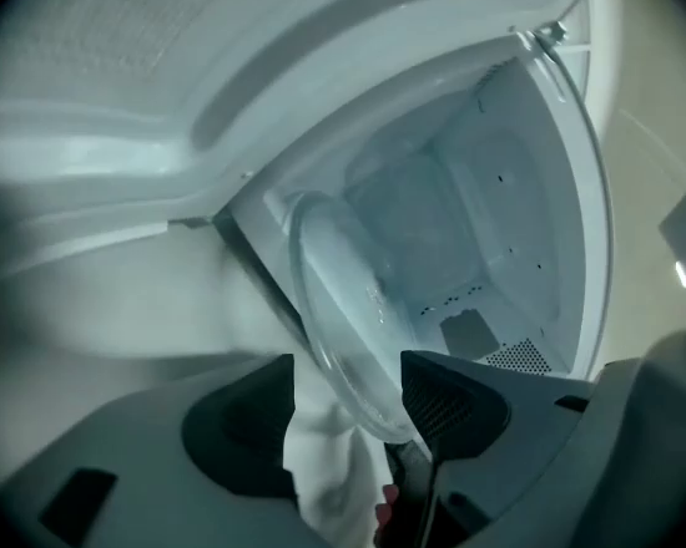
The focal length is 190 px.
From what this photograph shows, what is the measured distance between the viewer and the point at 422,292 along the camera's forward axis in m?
0.364

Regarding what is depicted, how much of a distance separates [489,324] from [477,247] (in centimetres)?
13.9

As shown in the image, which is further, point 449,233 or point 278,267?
point 449,233

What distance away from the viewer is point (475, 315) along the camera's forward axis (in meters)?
0.268

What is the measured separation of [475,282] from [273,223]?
37.6 centimetres

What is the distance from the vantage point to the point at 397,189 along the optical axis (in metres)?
0.297

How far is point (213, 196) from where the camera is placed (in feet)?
0.272

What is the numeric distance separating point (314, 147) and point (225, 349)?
127 millimetres

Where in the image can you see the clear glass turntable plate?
(344,302)

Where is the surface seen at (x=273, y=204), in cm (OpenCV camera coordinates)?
(-4.2, -4.2, 10.6)

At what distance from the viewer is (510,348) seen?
0.182 metres

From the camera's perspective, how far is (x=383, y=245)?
341mm

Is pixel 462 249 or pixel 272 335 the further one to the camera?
pixel 462 249

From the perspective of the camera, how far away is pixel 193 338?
0.085 meters

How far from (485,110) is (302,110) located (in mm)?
167

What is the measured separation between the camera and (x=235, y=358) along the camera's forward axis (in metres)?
0.102

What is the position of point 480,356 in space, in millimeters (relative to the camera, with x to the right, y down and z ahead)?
(180, 112, 205)
